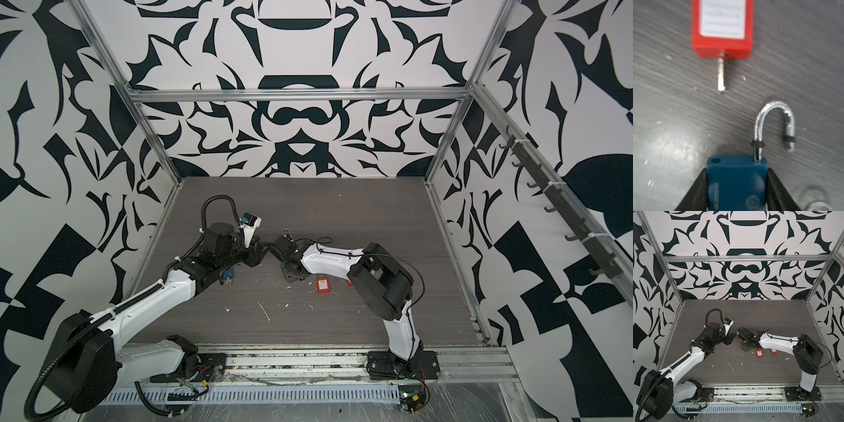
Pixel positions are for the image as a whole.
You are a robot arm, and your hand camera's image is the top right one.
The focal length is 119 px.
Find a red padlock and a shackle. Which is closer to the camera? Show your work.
Red padlock: at (722, 24), depth: about 7.3 cm
Shackle: at (774, 109), depth: about 10.2 cm
Depths: 7.3 < 10.2
Closer: red padlock
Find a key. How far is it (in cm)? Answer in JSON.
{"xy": [721, 75], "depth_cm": 7.7}
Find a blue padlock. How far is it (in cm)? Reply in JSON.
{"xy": [734, 190], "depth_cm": 8.1}
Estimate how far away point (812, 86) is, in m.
0.103
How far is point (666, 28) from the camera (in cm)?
9.1
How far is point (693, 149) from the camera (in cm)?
10.0
